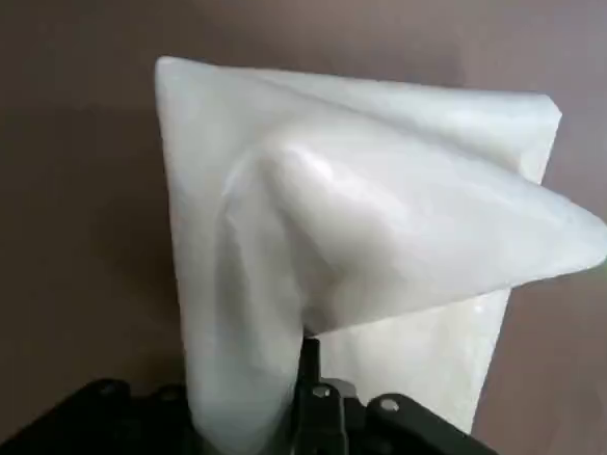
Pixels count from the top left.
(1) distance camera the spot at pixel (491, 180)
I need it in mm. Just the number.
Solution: 146
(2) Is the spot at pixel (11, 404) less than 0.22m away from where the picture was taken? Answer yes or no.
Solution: yes
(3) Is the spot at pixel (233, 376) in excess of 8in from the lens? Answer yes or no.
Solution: no
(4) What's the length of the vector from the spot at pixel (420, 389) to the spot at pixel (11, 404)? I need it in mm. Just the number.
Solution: 168
